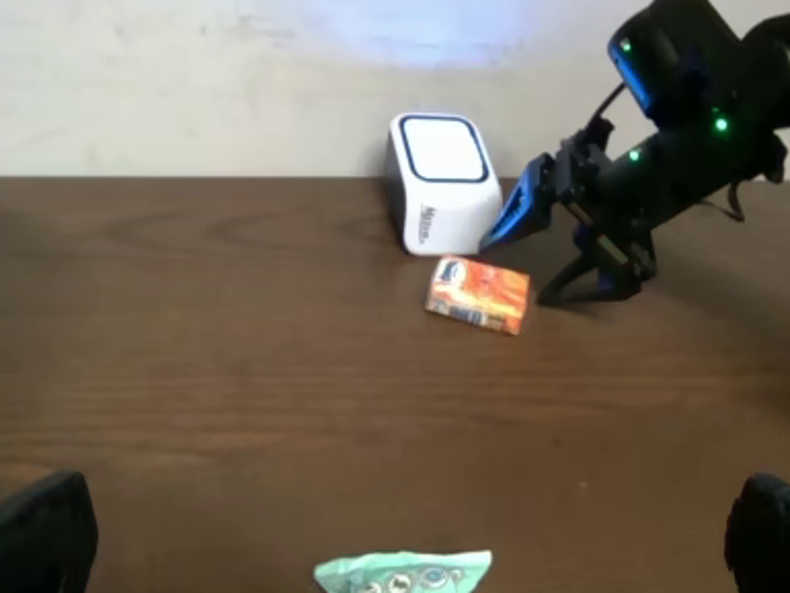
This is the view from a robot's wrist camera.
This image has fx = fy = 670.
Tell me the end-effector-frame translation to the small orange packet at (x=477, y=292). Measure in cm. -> 5.6 cm to the right, 17.3 cm down and 40.1 cm forward.
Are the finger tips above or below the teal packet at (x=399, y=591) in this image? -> Above.
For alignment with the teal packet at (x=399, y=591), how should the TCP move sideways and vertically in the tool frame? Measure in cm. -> 0.3 cm to the left and 19.2 cm down.
